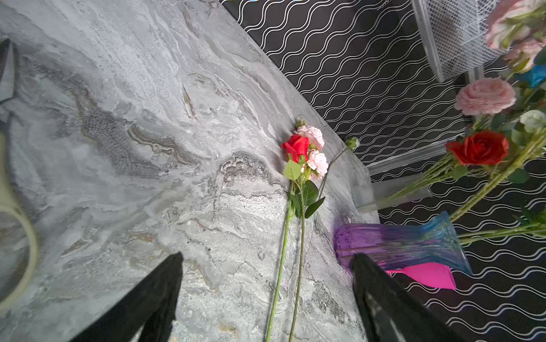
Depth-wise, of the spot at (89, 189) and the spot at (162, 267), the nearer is the spot at (162, 267).
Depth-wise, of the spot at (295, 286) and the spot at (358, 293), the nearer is the spot at (358, 293).
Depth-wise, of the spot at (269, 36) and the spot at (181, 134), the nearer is the spot at (181, 134).
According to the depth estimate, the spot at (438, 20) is 347 millimetres from the camera.
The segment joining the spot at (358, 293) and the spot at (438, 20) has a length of 474 millimetres.
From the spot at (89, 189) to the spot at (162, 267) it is 150 millimetres.
